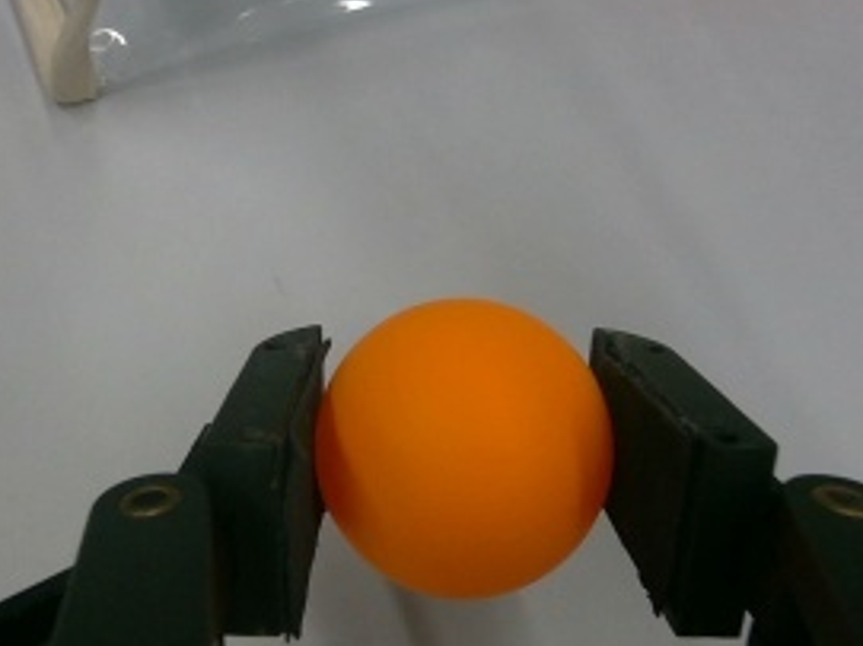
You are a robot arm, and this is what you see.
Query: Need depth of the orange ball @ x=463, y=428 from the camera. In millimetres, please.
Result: 68 mm
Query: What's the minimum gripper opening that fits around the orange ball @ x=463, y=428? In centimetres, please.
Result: 3.2 cm
